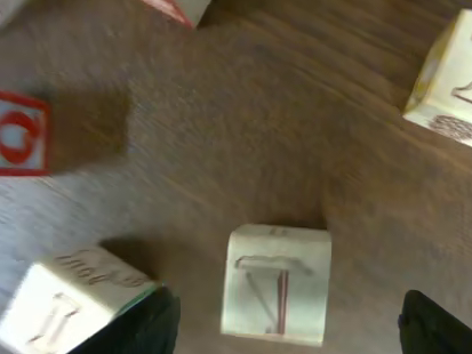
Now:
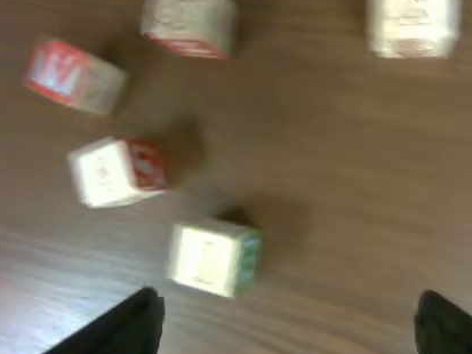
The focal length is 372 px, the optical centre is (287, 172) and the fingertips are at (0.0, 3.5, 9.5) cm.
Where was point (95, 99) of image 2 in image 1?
out of view
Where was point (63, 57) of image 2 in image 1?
out of view
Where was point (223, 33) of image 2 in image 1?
out of view
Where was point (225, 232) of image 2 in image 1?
[99, 286]
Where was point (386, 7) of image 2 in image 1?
[449, 62]
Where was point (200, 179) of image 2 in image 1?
[98, 181]
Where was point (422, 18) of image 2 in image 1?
out of view
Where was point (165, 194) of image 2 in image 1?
[36, 182]
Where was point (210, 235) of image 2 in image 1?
[69, 288]
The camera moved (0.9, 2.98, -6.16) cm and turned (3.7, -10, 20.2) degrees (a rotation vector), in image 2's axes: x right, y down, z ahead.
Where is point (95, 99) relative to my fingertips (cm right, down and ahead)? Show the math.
Same point in image 1: out of view, so can't triangulate
Estimated depth ≈ 21.8 cm
Right of the camera = (x - centre x) × depth / focal length = (95 - 287) × 21.8 / 372 = -11.3 cm
Down from the camera = (y - centre y) × depth / focal length = (99 - 172) × 21.8 / 372 = -4.3 cm
From the fingertips = (right, down, depth) - fingertips = (-11.3, -4.3, 21.8) - (0.0, 3.5, 9.5) = (-11.3, -7.8, 12.3) cm
Between the fingers? no
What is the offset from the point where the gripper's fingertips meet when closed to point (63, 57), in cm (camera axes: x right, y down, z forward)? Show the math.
Same point in image 1: out of view, so can't triangulate
Estimated depth ≈ 20.6 cm
Right of the camera = (x - centre x) × depth / focal length = (63 - 287) × 20.6 / 372 = -12.4 cm
Down from the camera = (y - centre y) × depth / focal length = (57 - 172) × 20.6 / 372 = -6.4 cm
From the fingertips = (right, down, depth) - fingertips = (-12.4, -6.4, 20.6) - (0.0, 3.5, 9.5) = (-12.4, -9.9, 11.1) cm
Between the fingers? no
